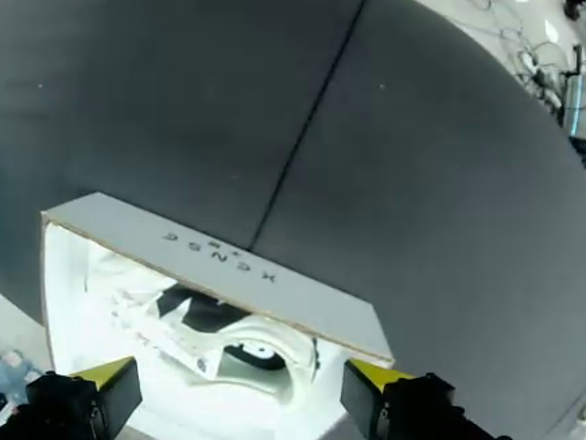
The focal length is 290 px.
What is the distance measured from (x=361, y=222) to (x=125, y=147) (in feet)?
0.926

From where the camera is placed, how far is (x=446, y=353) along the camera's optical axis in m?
0.352

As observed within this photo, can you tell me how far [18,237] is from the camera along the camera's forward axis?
1.020 feet

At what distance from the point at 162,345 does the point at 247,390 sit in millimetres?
98

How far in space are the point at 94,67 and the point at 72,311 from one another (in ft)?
1.110

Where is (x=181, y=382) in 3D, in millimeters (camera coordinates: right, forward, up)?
(-108, 234, -162)

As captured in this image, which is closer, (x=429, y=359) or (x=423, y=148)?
(x=423, y=148)

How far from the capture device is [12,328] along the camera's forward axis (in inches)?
51.52

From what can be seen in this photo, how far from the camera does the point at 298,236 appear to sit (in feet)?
1.021

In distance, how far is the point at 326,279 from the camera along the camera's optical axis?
1.061 feet

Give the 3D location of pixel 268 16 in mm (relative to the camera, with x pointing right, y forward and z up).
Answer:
(-14, 252, 223)

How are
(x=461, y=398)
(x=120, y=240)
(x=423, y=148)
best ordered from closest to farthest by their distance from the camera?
(x=120, y=240)
(x=423, y=148)
(x=461, y=398)

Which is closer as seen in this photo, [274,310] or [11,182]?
[274,310]

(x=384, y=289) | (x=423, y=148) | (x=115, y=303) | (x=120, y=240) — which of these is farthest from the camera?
(x=384, y=289)

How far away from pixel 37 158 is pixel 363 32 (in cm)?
45.5

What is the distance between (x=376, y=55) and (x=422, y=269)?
0.815 ft

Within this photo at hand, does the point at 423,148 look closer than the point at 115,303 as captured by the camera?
No

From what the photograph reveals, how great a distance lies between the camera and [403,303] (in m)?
0.330

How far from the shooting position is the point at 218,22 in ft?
0.828

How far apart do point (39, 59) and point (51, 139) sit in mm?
142

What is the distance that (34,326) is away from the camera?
1.284 metres

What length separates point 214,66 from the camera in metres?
0.266

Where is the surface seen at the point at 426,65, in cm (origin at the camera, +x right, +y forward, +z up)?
(15.7, 26.3, 17.7)
